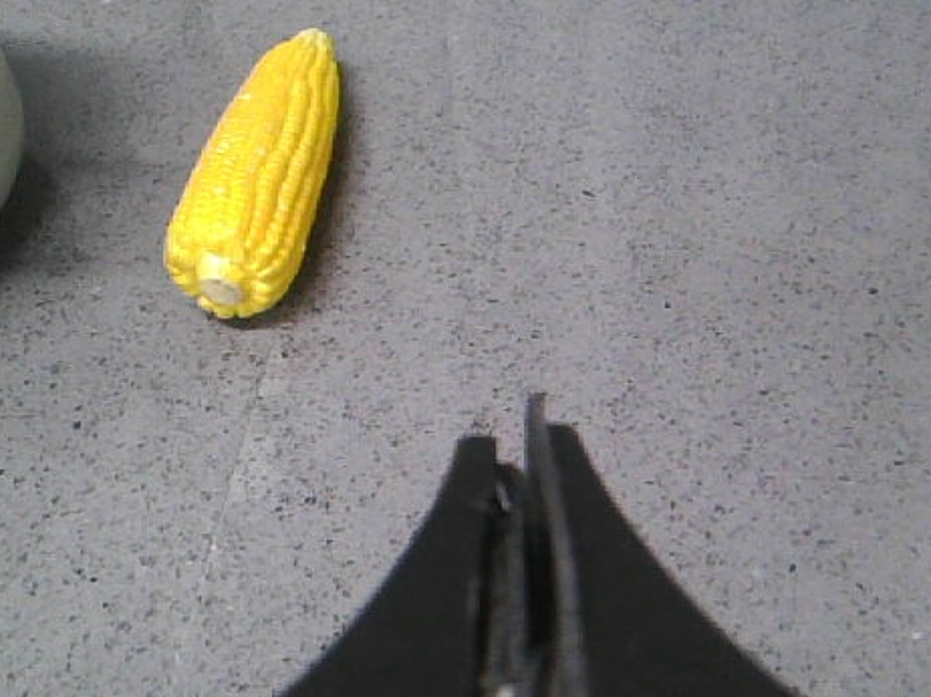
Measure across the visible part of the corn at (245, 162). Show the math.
Physical size ≈ 5.0 cm
Endpoints: (205, 145), (318, 194)
Apparent size = sqrt((318 - 205)^2 + (194 - 145)^2) = 123 px
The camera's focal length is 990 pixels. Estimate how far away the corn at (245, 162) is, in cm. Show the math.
Distance from the camera = focal length * physical size / apparent size = 990 * 5.0 / 123 = 40.2 cm
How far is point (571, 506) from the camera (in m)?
0.093
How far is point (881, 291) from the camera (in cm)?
40.3
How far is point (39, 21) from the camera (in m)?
0.567
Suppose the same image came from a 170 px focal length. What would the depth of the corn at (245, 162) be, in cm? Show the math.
Distance from the camera = focal length * physical size / apparent size = 170 * 5.0 / 123 = 6.9 cm
